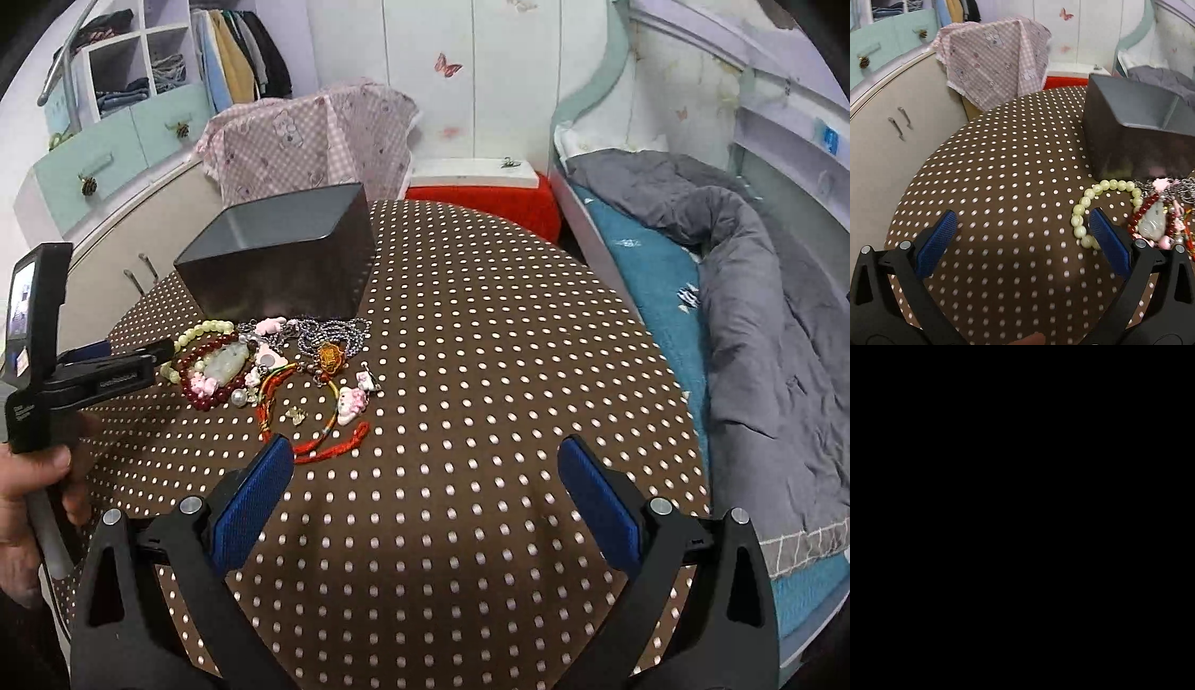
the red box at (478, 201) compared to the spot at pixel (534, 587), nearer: spot at pixel (534, 587)
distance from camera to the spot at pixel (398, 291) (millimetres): 247
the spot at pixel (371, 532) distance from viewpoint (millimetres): 134
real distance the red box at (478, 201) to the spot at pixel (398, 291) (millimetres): 1194
